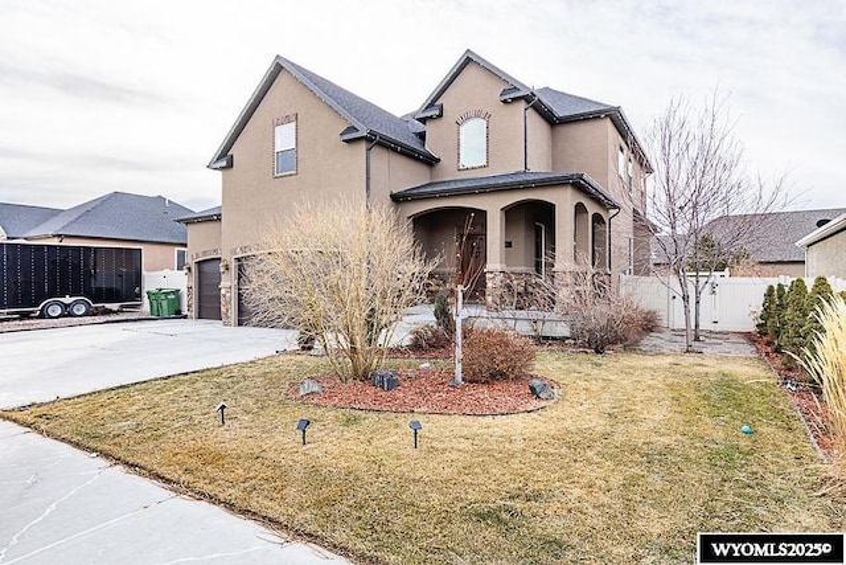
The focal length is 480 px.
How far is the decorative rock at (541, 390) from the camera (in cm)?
653.5
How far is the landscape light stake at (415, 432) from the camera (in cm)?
449.2
